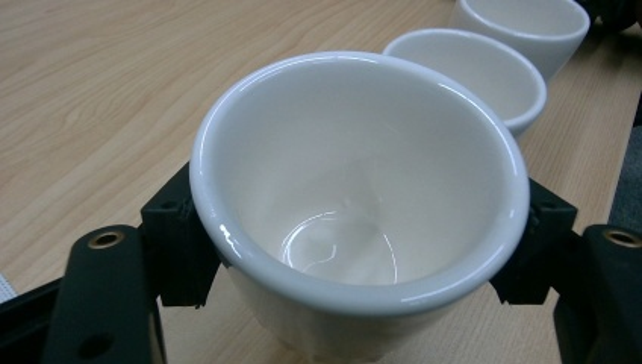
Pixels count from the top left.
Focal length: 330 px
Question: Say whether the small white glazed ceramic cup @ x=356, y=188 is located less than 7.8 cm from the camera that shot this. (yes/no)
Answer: no

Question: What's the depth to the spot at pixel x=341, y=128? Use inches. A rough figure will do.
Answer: 4 in

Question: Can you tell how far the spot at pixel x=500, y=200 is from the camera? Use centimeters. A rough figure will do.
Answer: 8 cm

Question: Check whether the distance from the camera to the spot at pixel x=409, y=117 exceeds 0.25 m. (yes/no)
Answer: no

